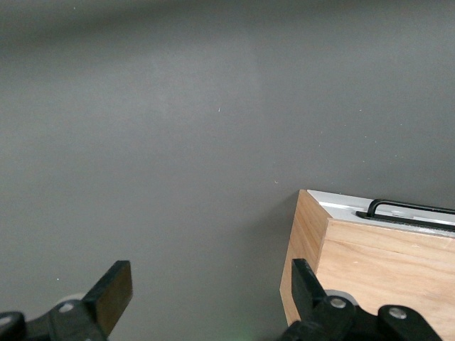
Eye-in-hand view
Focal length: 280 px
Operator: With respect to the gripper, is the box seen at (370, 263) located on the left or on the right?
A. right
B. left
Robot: A
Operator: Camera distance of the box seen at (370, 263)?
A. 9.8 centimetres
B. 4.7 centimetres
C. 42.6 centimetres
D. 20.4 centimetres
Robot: C
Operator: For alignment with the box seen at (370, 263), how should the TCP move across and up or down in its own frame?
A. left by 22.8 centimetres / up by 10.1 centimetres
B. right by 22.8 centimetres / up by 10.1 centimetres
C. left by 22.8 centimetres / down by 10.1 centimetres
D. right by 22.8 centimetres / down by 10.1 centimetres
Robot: D
